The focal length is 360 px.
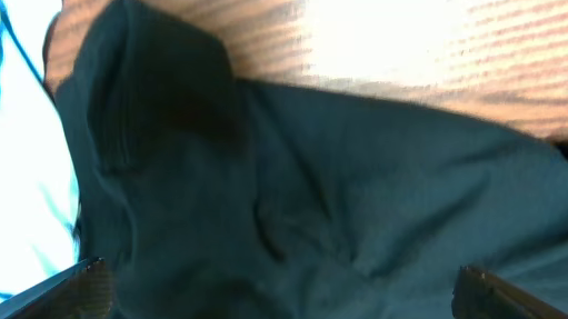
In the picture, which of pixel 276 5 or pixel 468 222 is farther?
pixel 468 222

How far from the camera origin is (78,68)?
0.187 meters

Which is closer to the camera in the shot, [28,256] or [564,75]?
[564,75]

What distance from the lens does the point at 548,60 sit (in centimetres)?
19.1

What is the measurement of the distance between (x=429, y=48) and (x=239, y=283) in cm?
18.2

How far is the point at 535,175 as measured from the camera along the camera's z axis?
0.211 m

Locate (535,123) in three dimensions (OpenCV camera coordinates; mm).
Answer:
(144, -20, 204)

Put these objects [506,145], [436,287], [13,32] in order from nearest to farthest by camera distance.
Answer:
1. [13,32]
2. [506,145]
3. [436,287]

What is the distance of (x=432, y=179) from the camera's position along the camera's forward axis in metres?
0.216

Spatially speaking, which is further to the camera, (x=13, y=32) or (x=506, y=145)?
(x=506, y=145)

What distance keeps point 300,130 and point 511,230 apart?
5.79 inches

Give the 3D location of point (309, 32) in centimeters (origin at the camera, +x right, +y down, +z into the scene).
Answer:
(1.3, -6.6, 18.8)

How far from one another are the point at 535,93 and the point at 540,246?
9.9 cm

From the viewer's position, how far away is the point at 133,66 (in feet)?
0.592

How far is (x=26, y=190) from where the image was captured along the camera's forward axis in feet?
0.683

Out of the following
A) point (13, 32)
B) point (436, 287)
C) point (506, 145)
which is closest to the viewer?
point (13, 32)

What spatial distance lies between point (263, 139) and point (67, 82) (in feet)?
0.364

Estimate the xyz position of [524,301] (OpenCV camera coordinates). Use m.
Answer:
(0.048, 0.028, 0.071)

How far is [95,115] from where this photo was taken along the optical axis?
0.184 meters

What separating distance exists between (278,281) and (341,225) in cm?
5.8

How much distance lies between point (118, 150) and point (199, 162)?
0.141 ft

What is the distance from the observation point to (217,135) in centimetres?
20.3

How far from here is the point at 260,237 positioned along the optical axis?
0.758ft
